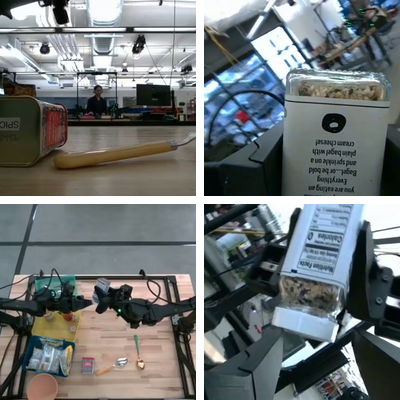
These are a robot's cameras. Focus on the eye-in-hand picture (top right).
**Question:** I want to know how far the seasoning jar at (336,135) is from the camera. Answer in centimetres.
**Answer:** That's 7.0 cm.

